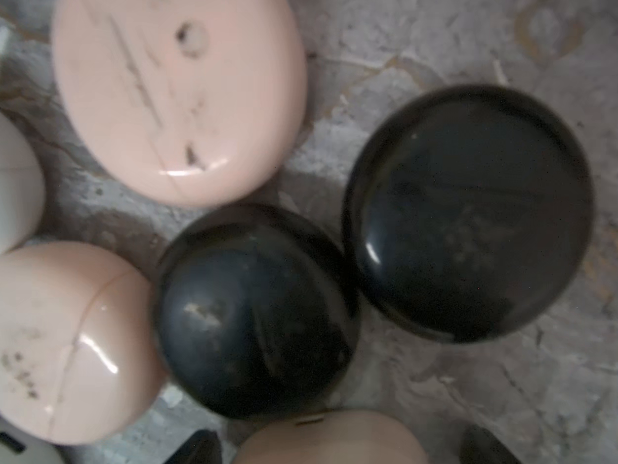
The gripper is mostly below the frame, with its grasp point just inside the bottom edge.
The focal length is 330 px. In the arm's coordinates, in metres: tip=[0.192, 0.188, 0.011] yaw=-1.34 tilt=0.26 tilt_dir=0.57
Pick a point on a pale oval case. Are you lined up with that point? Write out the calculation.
Pale oval case: at (65, 369)
Spot straight below the gripper: (348, 434)
Error right in the image ≈ -0.064 m
Error up in the image ≈ 0.029 m
Image right, in the arm's axes = (cos(yaw), sin(yaw)) = (cos(-1.34), sin(-1.34)) = (0.229, -0.973)
Image up, in the arm's axes = (-sin(yaw), cos(yaw)) = (0.973, 0.229)
Move = error right × image right + error up × image up = -0.064 × (0.229, -0.973) + 0.029 × (0.973, 0.229) = (0.014, 0.069) m
Target = tip + move = (0.192, 0.188) + (0.014, 0.069) = (0.206, 0.257) m
Length of the move = √(0.014² + 0.069²) = 0.070 m
Lined up (within 0.02 m)? 0.070 ≥ 0.02, so no
